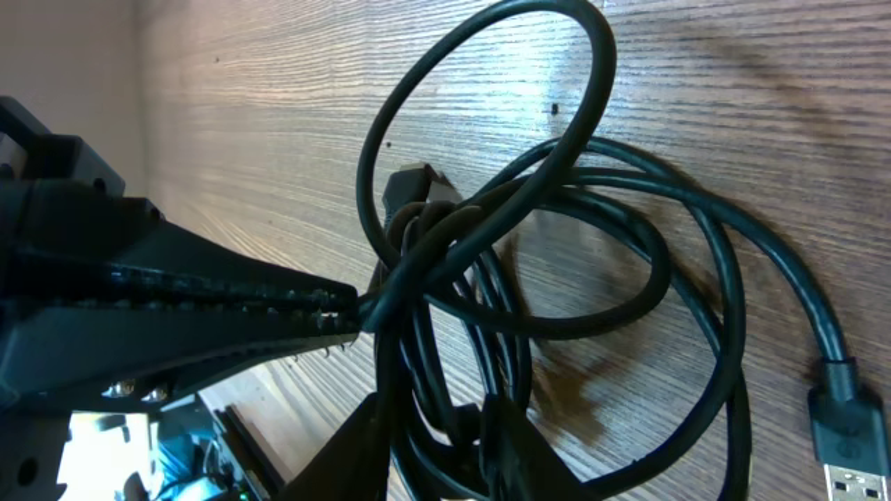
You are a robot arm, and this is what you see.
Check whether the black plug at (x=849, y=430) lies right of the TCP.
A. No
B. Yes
B
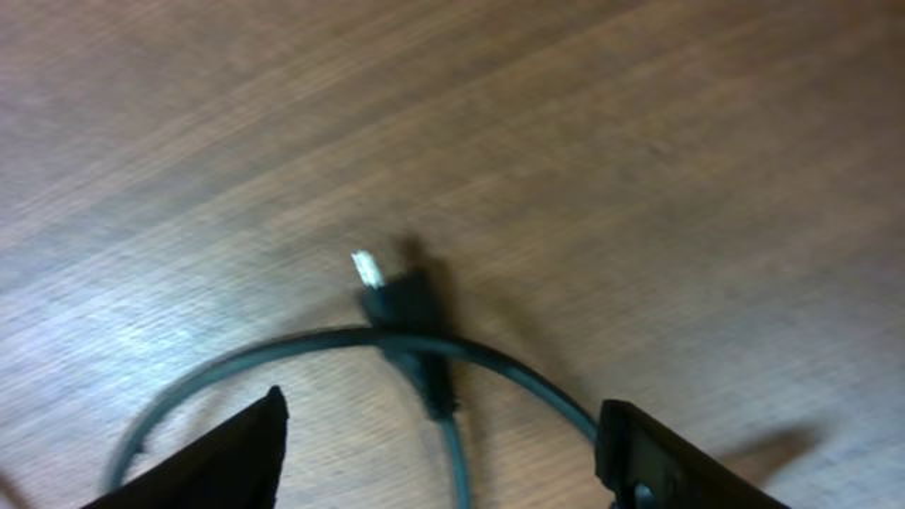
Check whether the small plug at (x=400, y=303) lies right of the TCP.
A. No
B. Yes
A
